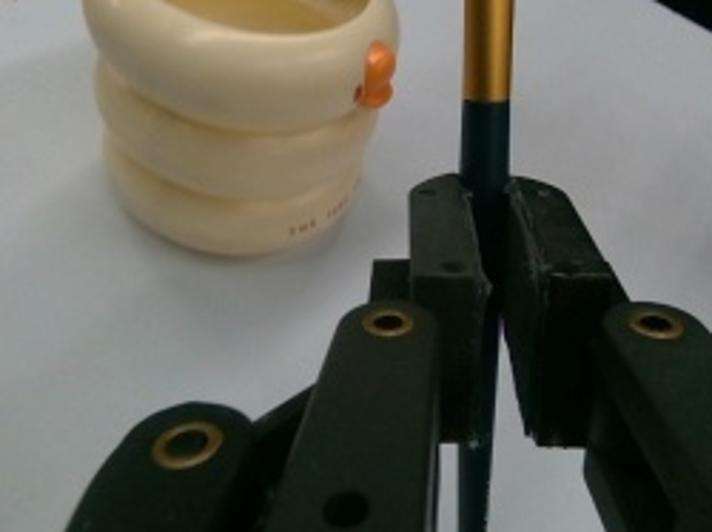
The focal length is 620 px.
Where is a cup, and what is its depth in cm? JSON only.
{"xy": [237, 9], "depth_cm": 24.5}
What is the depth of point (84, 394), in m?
0.199
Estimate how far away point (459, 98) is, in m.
0.360
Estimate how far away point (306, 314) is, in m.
0.240
